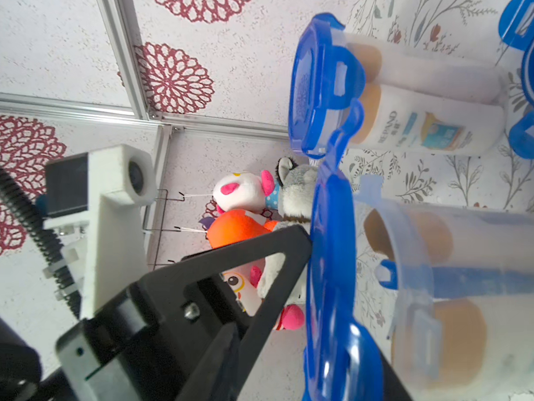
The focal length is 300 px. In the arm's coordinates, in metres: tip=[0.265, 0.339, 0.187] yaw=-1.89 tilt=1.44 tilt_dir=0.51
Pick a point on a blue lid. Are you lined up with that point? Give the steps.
Blue lid: at (342, 361)
Going straight down, the gripper lands at: (514, 335)
Offset right in the picture ~ 0.021 m (as if seen from straight overhead; perspective puts the point's pixel left of the landing spot)
Offset up in the picture ~ 0.001 m
Picture right, in the arm's axes = (cos(yaw), sin(yaw)) = (cos(-1.89), sin(-1.89)) = (-0.314, -0.949)
Picture up, in the arm's axes = (-sin(yaw), cos(yaw)) = (0.949, -0.314)
Move = offset right * picture right + offset up * picture up = 0.021 * (-0.314, -0.949) + 0.001 * (0.949, -0.314) = (-0.006, -0.020) m
New position = tip + move = (0.265, 0.339) + (-0.006, -0.020) = (0.259, 0.319) m
Distance to move = sqrt((-0.006)**2 + (-0.020)**2) = 0.021 m
Lined up (within 0.02 m)? 0.021 >= 0.02, so no
